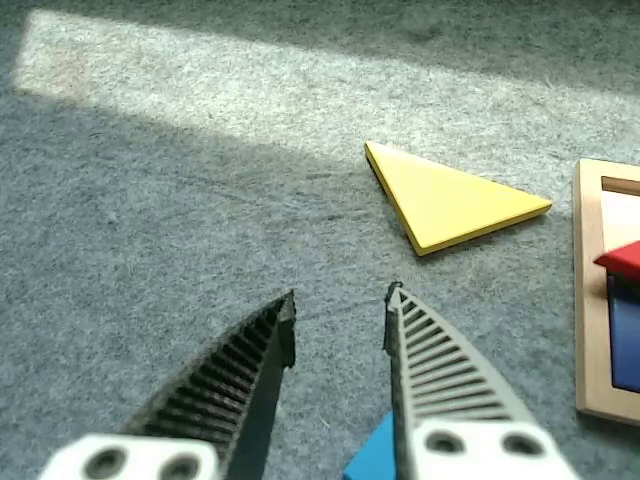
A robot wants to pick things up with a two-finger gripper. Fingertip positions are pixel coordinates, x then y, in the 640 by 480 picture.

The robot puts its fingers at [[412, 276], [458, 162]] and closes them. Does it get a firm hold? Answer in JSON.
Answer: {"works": true}

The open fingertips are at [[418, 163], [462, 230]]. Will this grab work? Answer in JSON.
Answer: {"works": false, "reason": "too_narrow"}

